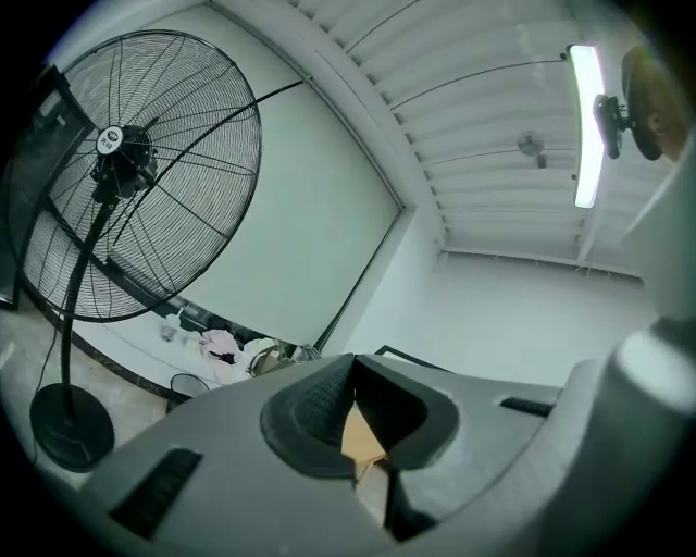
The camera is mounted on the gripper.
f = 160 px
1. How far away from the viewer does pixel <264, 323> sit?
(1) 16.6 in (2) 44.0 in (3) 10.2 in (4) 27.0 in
2
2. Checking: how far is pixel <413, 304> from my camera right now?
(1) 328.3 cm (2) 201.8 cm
2
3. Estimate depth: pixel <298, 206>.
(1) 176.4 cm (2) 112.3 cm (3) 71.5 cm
2
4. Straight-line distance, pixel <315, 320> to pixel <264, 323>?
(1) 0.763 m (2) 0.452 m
2
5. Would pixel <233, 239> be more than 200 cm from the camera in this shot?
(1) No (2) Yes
1
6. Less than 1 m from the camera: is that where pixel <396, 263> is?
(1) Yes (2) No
2
